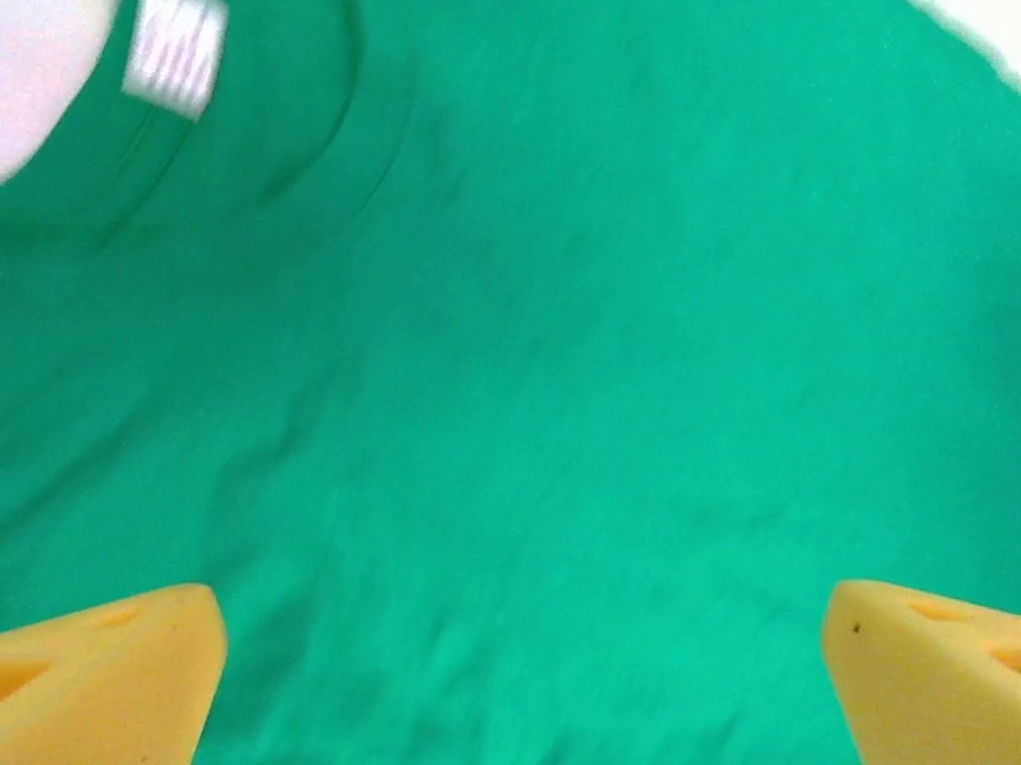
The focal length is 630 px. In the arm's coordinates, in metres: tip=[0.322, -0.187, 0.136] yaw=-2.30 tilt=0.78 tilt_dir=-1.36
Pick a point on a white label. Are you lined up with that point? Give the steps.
White label: pixel (179, 32)
Where the gripper would land if lowered straight down: (333, 548)
Error right in the picture ≈ -0.053 m
Error up in the picture ≈ 0.155 m
Picture right, in the arm's axes = (cos(yaw), sin(yaw)) = (cos(-2.30), sin(-2.30)) = (-0.666, -0.746)
Picture up, in the arm's axes = (-sin(yaw), cos(yaw)) = (0.746, -0.666)
Move = error right × picture right + error up × picture up = -0.053 × (-0.666, -0.746) + 0.155 × (0.746, -0.666) = (0.151, -0.064) m
Target = tip + move = (0.322, -0.187) + (0.151, -0.064) = (0.473, -0.251) m
Length of the move = √(0.151² + (-0.064)²) = 0.164 m
Lined up (within 0.02 m)? 0.164 ≥ 0.02, so no
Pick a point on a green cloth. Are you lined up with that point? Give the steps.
Green cloth: pixel (522, 418)
Where the gripper would land if lowered straight down: (333, 548)
Error right in the picture ≈ 0.066 m
Error up in the picture ≈ 0.043 m
Picture right, in the arm's axes = (cos(yaw), sin(yaw)) = (cos(-2.30), sin(-2.30)) = (-0.666, -0.746)
Picture up, in the arm's axes = (-sin(yaw), cos(yaw)) = (0.746, -0.666)
Move = error right × picture right + error up × picture up = 0.066 × (-0.666, -0.746) + 0.043 × (0.746, -0.666) = (-0.012, -0.078) m
Target = tip + move = (0.322, -0.187) + (-0.012, -0.078) = (0.310, -0.265) m
Length of the move = √((-0.012)² + (-0.078)²) = 0.079 m
Lined up (within 0.02 m)? 0.079 ≥ 0.02, so no
